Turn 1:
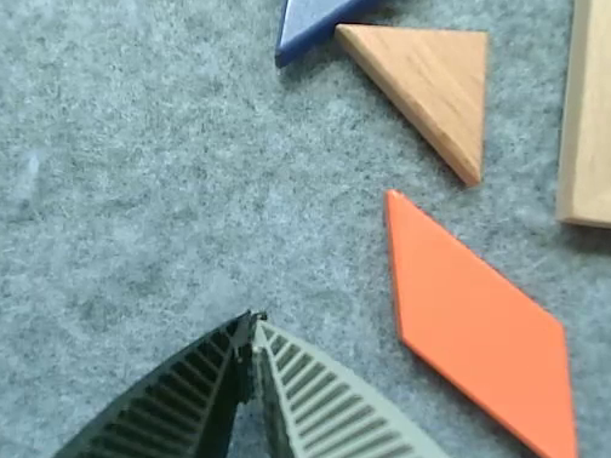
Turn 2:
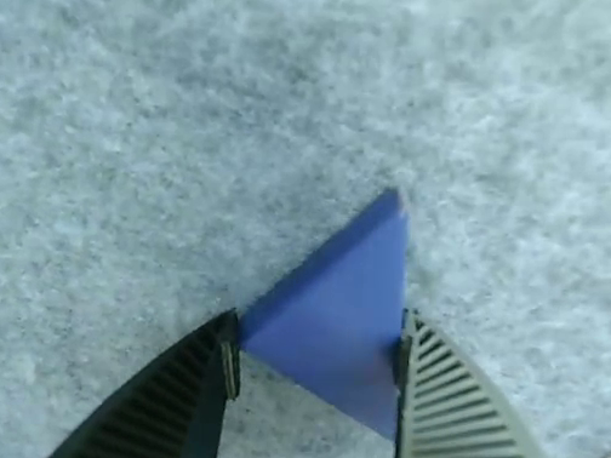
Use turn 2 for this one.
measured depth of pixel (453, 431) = 86 mm
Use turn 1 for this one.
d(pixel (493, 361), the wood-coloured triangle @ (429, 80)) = 64 mm
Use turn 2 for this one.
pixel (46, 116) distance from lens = 91 mm
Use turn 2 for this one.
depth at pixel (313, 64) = 83 mm
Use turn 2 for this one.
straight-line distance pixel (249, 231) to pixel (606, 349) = 74 mm
